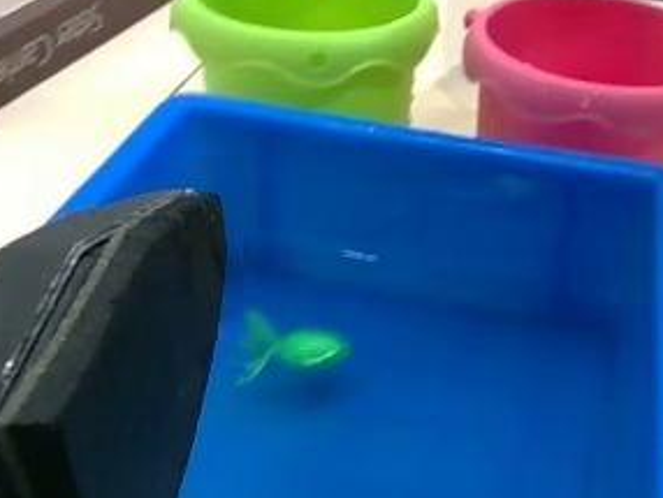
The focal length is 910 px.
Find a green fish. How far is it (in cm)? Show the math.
Location: (309, 348)
Opposite edges: (245, 347), (344, 357)
Span in the image = √((344 − 245)² + (357 − 347)²) = 100 px
Real span ≈ 3.6 cm
Distance from the camera = focal length × real span ÷ span in the image = 910 × 3.6 ÷ 100 = 32.8 cm
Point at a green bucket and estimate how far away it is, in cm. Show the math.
Location: (339, 40)
Opposite edges: (175, 6), (427, 47)
Span in the image = √((427 − 175)² + (47 − 6)²) = 255 px
Real span ≈ 10.4 cm
Distance from the camera = focal length × real span ÷ span in the image = 910 × 10.4 ÷ 255 = 37.1 cm
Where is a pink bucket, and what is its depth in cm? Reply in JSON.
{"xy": [647, 93], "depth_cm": 33.7}
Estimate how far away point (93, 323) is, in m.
0.07
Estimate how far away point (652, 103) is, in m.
0.34
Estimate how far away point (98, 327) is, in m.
0.06
